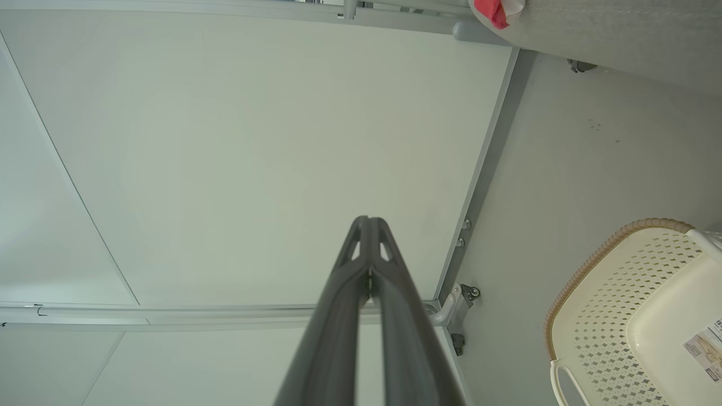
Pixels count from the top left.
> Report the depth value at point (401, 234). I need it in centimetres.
94.9 centimetres
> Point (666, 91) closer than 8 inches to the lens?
no
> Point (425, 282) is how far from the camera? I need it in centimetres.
108.6 centimetres
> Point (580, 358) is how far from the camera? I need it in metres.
0.419 metres
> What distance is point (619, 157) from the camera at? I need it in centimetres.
47.9 centimetres
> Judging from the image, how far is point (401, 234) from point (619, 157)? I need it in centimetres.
60.3 centimetres
